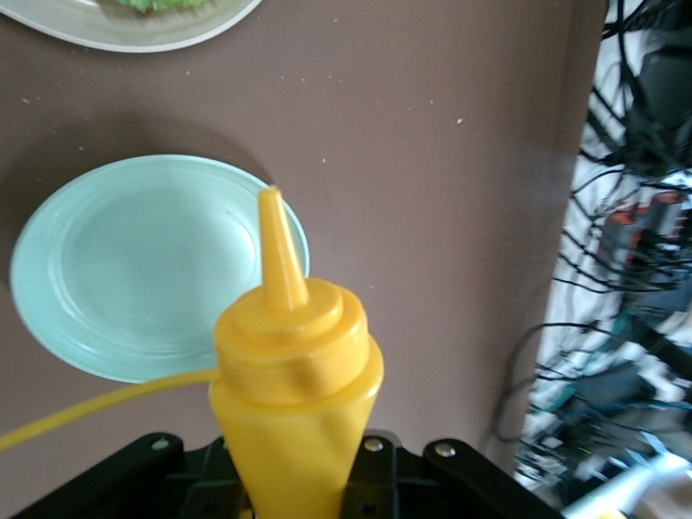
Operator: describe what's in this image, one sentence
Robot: A wrist or gripper camera view of a black gripper at a yellow squeeze bottle over a brown surface with plates on it, and a blurry tangle of cables off to the right.
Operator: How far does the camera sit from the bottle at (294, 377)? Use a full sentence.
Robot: From the lens, the bottle at (294, 377) is about 9.1 cm away.
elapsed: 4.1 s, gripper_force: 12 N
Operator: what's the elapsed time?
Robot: 4.1 s
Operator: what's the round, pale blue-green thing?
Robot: It's a plate.
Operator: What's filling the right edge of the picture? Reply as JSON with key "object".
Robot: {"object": "tangle of cables"}
